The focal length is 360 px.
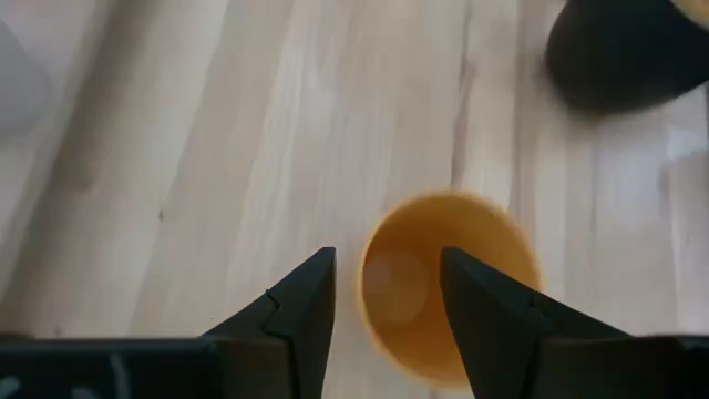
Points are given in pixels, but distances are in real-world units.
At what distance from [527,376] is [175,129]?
0.821 feet

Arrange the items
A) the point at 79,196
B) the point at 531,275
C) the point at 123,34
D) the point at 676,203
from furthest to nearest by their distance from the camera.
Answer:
the point at 676,203, the point at 123,34, the point at 79,196, the point at 531,275

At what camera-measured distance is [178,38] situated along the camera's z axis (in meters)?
0.258

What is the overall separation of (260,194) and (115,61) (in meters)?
0.139

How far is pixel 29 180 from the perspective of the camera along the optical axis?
0.181 metres

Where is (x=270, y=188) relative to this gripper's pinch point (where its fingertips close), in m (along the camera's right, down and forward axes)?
(-0.069, -0.029, 0.134)

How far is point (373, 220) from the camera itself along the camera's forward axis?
0.250 metres

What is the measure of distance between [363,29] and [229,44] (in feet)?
0.342

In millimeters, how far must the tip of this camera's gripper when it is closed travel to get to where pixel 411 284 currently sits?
136

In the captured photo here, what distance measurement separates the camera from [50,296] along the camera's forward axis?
208mm

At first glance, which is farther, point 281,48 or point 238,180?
point 281,48

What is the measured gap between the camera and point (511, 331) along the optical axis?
67mm

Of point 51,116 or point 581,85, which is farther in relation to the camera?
point 581,85

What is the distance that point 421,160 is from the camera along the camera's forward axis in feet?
0.876

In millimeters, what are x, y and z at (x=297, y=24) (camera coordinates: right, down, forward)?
(-46, -138, 277)

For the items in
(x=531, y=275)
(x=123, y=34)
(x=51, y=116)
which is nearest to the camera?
(x=531, y=275)

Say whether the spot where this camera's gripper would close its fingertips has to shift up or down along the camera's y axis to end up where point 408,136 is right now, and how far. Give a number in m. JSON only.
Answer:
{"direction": "up", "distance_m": 0.069}

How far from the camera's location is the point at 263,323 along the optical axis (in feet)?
0.204

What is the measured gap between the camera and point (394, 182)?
0.260 meters

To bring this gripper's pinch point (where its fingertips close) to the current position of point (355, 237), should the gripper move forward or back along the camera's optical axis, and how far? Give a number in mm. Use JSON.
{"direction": "forward", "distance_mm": 136}

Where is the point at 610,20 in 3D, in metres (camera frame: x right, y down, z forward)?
(0.159, -0.114, 0.222)

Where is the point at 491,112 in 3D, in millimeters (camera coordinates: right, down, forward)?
(108, -73, 287)

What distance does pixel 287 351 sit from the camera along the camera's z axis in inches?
2.22

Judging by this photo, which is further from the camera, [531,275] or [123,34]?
[123,34]

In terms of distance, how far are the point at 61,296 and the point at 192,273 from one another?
0.073m

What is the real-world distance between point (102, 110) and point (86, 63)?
34 millimetres

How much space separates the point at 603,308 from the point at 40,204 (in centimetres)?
38.8
